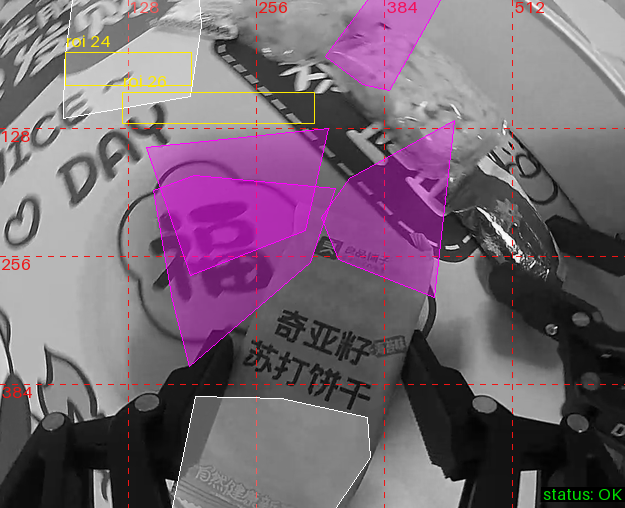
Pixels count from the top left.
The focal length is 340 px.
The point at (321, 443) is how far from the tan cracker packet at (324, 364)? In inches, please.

around 1.1 inches

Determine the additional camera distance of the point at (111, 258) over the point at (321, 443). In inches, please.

around 1.3 inches

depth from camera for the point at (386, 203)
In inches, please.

around 6.2 inches

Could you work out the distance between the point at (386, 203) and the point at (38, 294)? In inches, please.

around 6.9 inches

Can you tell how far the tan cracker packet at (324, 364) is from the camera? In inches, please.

around 4.4 inches

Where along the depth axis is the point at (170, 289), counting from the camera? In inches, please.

around 5.2 inches

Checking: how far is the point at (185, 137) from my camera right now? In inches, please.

around 6.2 inches

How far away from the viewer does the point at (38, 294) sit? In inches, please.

around 4.8 inches

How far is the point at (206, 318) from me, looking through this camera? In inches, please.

around 5.1 inches

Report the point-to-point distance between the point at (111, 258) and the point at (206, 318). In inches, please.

around 2.1 inches

